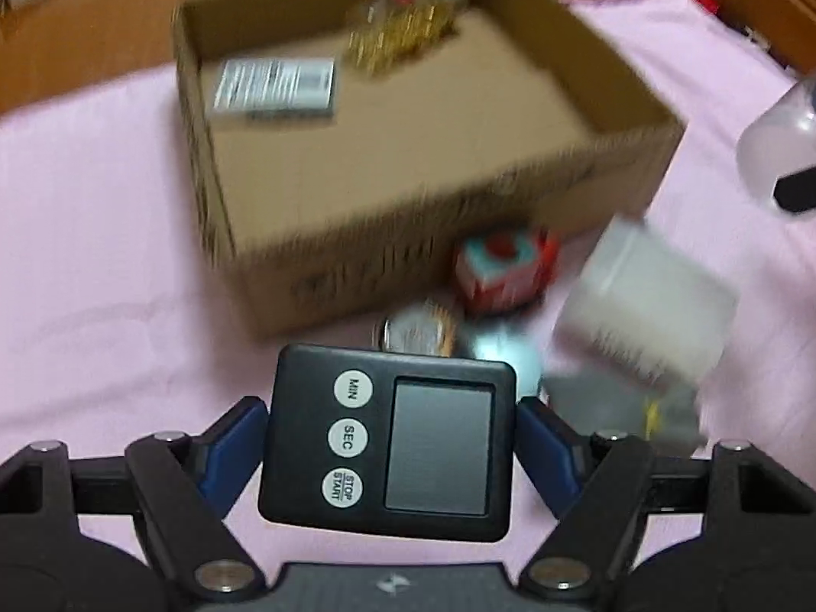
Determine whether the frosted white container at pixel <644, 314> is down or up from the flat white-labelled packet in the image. down
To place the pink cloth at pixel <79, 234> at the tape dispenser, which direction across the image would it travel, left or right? right
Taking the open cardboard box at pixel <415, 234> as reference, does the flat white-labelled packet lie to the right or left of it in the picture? left
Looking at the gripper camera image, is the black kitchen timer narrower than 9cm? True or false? true
